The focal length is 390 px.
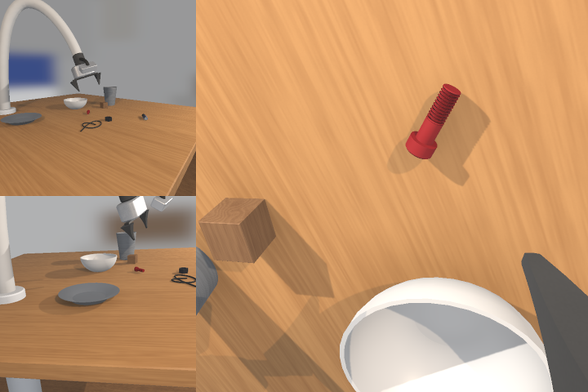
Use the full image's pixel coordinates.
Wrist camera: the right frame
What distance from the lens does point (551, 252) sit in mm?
231

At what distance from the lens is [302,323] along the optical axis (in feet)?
1.048

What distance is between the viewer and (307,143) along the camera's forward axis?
0.763ft

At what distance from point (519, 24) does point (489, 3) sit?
17mm

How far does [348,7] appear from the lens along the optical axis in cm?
18.9

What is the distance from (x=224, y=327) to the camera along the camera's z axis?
0.348 m

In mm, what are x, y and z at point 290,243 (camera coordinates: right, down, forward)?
(-72, 34, 277)

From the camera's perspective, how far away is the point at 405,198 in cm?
23.6

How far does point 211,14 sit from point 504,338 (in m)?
0.263

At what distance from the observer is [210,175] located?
0.263 meters

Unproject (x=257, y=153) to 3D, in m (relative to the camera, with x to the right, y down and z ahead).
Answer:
(-0.084, -0.027, 0.245)

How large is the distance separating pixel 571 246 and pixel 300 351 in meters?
0.239

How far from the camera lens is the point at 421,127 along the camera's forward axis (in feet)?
0.657
